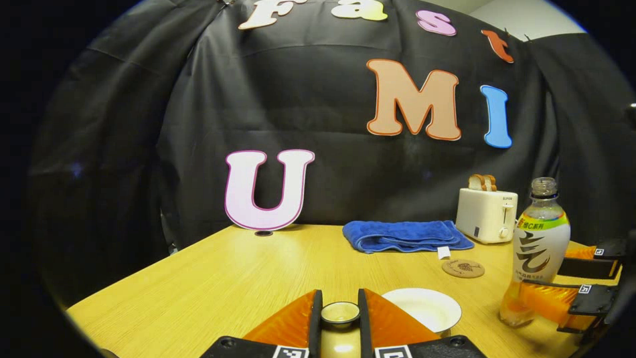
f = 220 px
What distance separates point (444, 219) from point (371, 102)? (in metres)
0.524 m
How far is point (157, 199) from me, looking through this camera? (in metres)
0.590 m
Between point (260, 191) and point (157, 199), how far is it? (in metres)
0.384 m
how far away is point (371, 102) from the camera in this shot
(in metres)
0.654 m
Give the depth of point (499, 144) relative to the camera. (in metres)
0.602 m
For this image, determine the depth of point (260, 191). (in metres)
0.684 m
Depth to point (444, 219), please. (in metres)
0.647 m
